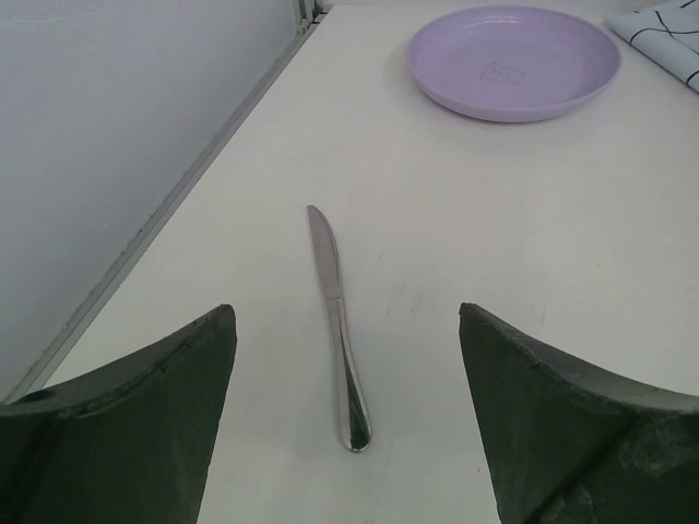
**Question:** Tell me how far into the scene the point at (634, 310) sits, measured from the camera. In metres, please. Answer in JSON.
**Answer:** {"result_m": 0.262}

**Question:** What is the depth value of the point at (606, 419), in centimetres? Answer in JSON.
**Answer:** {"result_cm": 6.4}

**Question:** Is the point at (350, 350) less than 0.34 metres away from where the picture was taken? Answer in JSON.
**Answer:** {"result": true}

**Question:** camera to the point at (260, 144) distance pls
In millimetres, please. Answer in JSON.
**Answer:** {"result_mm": 399}

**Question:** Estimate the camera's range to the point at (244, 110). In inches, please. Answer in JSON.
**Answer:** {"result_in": 18.0}

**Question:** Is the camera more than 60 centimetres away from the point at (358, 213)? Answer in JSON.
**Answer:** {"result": false}

